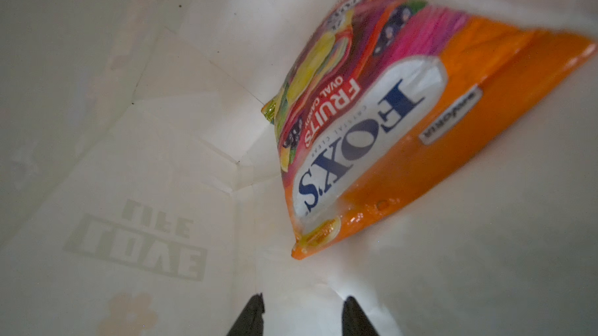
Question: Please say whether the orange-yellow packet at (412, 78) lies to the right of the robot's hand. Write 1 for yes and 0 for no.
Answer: 1

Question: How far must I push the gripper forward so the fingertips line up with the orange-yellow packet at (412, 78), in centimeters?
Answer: Approx. 3.9 cm.

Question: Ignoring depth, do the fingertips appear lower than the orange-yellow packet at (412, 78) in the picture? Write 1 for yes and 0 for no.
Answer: 1.

